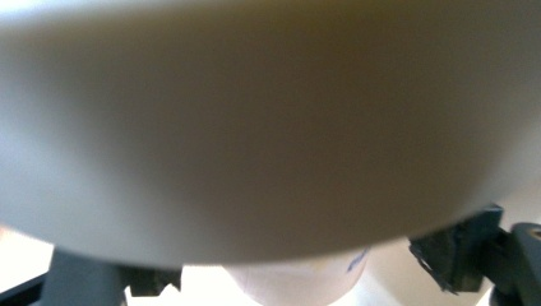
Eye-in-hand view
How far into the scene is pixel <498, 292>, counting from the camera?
Roughly 0.065 meters.

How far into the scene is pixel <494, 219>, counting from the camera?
Roughly 0.070 meters.

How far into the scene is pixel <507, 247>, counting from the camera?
Roughly 0.065 meters.

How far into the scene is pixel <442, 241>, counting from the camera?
Roughly 0.076 meters.

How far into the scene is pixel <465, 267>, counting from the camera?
Roughly 0.072 meters.

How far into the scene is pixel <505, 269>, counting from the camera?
Roughly 0.064 meters.

